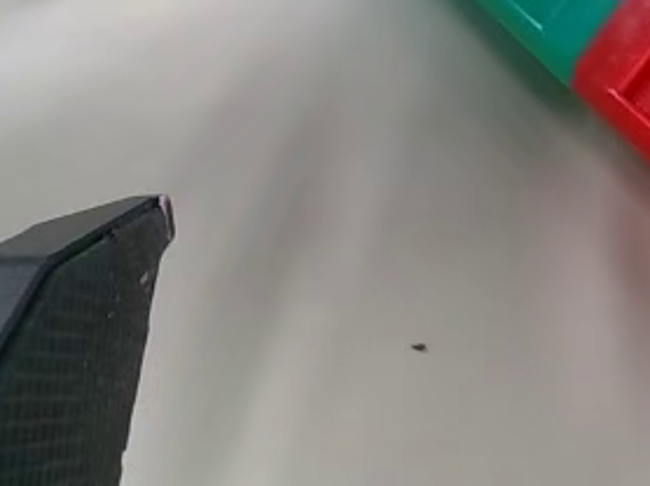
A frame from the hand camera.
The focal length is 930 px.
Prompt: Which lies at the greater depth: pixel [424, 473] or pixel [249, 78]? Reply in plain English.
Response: Pixel [249, 78], by depth.

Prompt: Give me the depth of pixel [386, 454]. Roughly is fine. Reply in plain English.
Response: It's 18 cm away.

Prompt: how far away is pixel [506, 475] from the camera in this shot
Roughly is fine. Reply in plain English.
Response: That's 17 cm.

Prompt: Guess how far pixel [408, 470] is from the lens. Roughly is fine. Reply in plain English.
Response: 18 cm.

